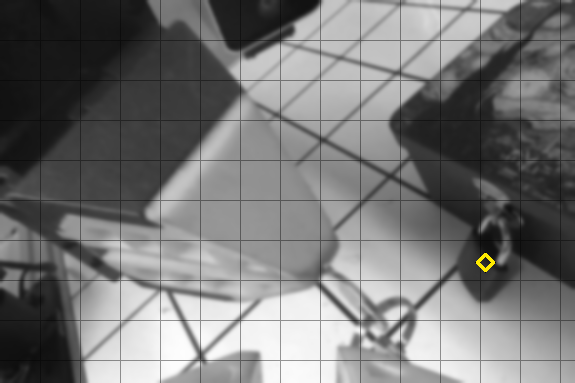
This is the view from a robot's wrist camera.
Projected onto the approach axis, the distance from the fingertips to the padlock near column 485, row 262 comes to 5.7 in.
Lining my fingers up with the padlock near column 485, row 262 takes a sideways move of 4.1 in right.
